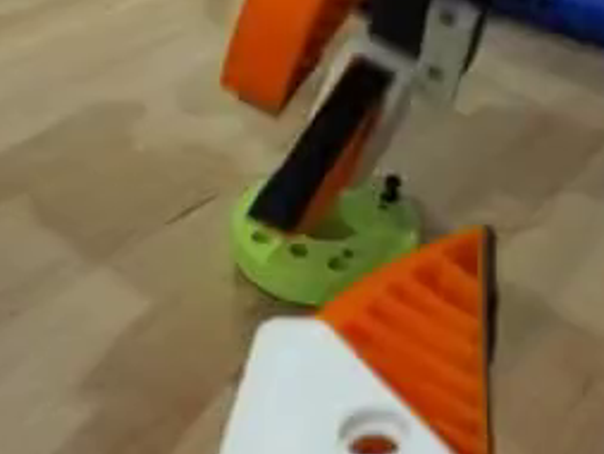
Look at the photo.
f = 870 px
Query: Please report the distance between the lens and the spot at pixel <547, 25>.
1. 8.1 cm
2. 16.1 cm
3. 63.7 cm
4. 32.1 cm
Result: 3
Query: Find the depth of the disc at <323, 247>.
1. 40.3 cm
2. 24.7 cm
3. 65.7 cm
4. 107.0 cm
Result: 1
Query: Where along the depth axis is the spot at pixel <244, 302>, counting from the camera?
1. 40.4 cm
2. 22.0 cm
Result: 1
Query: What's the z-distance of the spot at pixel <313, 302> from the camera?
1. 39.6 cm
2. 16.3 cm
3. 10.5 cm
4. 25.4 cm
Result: 1
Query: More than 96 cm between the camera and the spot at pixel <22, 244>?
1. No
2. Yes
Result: 1
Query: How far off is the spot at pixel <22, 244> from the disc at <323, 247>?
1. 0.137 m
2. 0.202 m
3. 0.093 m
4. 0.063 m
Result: 1
